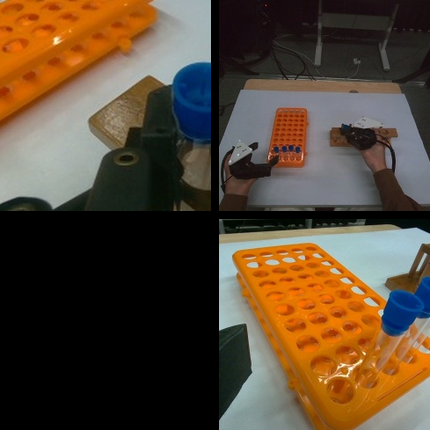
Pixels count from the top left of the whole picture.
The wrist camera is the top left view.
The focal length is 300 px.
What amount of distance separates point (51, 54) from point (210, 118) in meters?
0.169

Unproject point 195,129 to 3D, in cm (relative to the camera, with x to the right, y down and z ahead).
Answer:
(2.3, 0.6, 7.7)

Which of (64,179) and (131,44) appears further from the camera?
(131,44)

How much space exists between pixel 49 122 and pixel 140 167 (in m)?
0.176

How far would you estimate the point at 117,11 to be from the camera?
0.242m

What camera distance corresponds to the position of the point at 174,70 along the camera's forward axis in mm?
253

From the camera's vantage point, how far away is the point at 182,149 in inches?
3.27

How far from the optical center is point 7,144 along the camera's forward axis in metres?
0.229

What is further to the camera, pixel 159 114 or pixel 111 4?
pixel 111 4

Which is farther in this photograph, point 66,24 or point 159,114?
point 66,24

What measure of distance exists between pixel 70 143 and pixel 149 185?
6.42 inches

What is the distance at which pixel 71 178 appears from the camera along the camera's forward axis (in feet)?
0.668

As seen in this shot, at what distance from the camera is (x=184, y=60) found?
0.850ft

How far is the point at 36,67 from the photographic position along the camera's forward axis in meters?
0.221

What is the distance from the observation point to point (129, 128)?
97mm

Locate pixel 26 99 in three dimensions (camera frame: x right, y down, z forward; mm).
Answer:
(-54, -5, 231)
